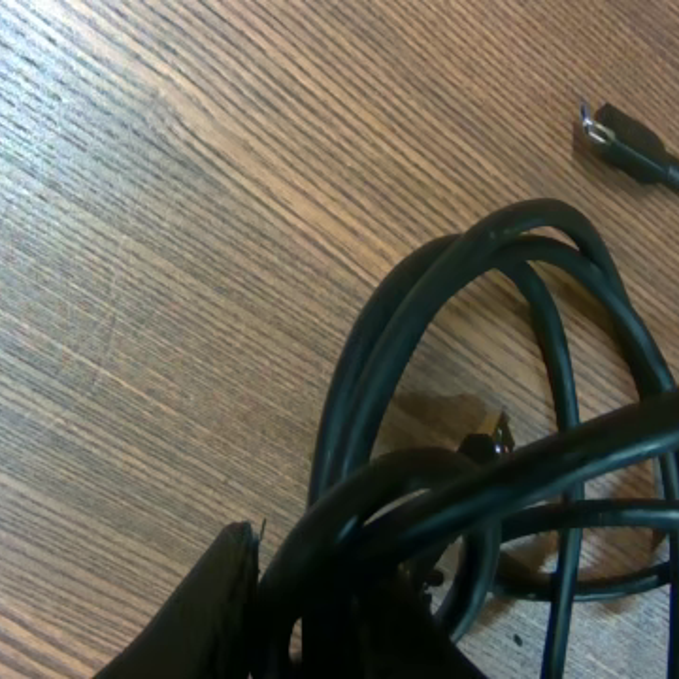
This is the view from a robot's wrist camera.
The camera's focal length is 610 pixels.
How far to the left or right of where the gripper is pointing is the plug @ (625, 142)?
8.8 cm right.
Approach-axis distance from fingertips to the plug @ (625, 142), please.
10.2 cm.
